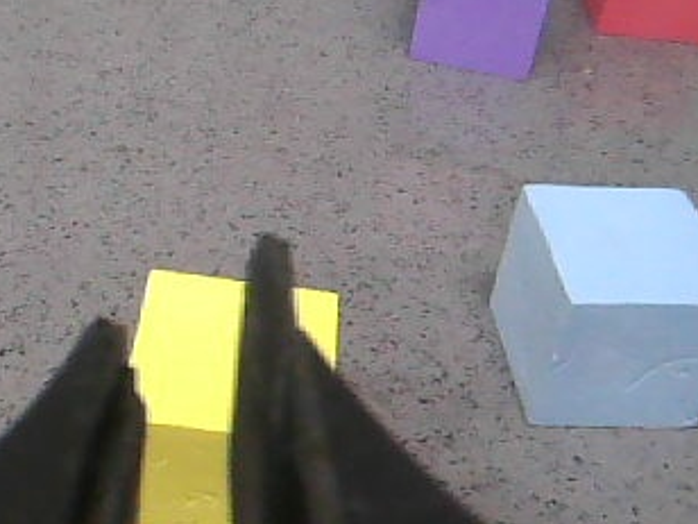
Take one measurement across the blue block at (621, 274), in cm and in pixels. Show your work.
True span ~ 8.1 cm
Opposite edges: (616, 425), (624, 189)
Apparent span = sqrt((624 - 616)**2 + (425 - 189)**2) = 236 px
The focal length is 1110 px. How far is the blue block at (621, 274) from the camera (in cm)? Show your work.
Distance = focal length * true span / apparent span = 1110 * 8.1 / 236 = 38.1 cm
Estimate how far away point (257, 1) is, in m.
0.618
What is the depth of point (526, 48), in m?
0.555
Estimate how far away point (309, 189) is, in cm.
48.6
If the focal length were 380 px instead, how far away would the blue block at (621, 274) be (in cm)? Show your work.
Distance = focal length * true span / apparent span = 380 * 8.1 / 236 = 13.0 cm
